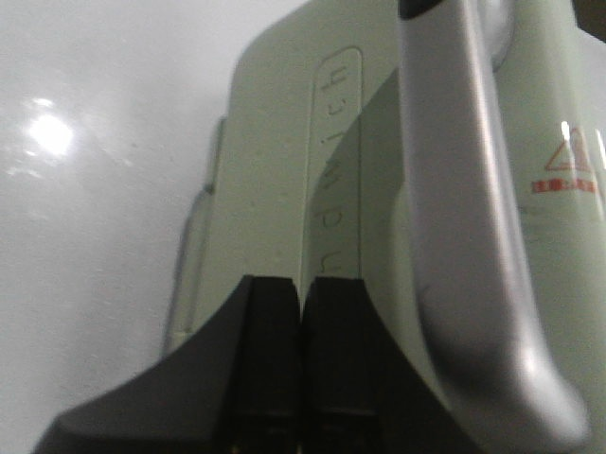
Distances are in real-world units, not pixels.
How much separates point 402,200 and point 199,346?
82 mm

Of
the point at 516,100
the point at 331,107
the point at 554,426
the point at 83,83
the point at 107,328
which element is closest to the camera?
the point at 554,426

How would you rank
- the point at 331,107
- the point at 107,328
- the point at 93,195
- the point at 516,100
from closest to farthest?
the point at 516,100, the point at 331,107, the point at 107,328, the point at 93,195

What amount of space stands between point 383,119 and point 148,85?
24.0cm

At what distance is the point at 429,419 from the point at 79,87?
322 millimetres

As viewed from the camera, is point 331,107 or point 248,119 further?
point 248,119

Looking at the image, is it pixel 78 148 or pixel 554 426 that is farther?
pixel 78 148

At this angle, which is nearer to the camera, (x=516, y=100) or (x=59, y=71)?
(x=516, y=100)

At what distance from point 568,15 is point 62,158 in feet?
0.924

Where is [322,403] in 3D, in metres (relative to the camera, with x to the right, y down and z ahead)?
(0.003, 0.030, 0.072)

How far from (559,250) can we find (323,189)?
0.079 metres

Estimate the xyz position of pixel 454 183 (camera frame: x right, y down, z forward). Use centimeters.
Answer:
(3.2, -0.5, 10.0)

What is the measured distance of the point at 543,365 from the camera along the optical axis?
0.084 metres

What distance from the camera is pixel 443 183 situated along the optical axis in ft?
0.334

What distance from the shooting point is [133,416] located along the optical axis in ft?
0.208

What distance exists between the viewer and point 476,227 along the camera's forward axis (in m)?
0.094

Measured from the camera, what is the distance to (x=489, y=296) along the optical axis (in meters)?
0.089

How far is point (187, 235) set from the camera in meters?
0.319

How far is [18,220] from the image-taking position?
27.4 cm

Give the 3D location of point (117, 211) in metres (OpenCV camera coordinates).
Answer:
(-0.121, 0.004, 0.303)

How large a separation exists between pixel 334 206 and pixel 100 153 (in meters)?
0.209

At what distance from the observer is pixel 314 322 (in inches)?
3.78

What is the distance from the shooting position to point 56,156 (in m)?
0.296
